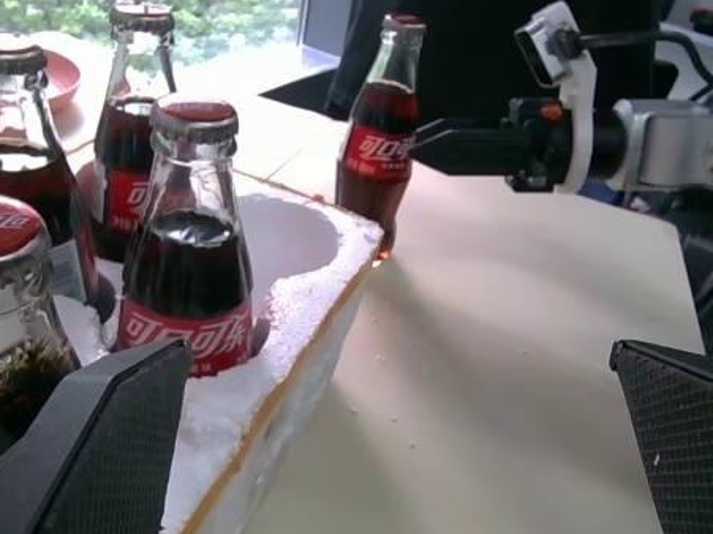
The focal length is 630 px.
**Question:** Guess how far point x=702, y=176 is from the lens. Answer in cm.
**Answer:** From the viewpoint of this photo, point x=702, y=176 is 42.0 cm away.

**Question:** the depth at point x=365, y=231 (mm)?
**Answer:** The distance from the camera to point x=365, y=231 is 320 mm.

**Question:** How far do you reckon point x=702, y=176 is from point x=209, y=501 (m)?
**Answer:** As the crow flies, point x=702, y=176 to point x=209, y=501 is 0.384 m.

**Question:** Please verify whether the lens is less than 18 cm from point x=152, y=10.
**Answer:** No

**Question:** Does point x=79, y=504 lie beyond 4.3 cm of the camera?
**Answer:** Yes

